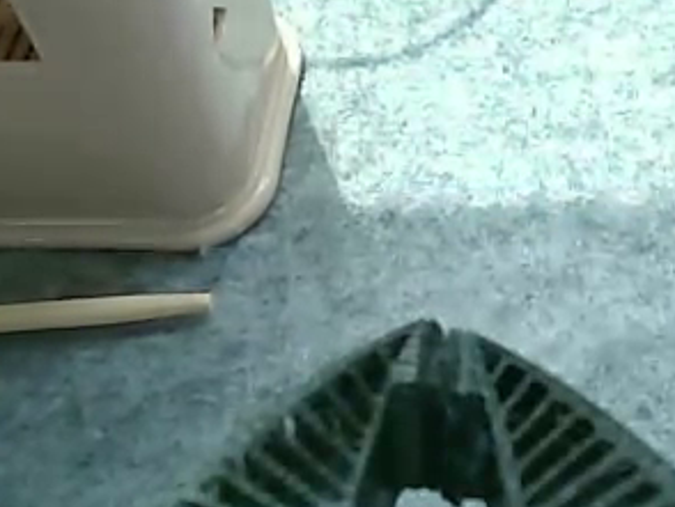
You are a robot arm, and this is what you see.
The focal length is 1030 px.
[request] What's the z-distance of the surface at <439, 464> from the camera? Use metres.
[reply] 0.113
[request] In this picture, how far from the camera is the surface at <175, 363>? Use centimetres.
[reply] 21.9
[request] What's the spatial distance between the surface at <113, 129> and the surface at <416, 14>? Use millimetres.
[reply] 95
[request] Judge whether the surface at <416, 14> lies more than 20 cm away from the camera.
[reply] yes
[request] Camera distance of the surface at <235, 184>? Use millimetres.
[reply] 230
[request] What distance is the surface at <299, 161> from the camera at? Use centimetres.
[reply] 24.5
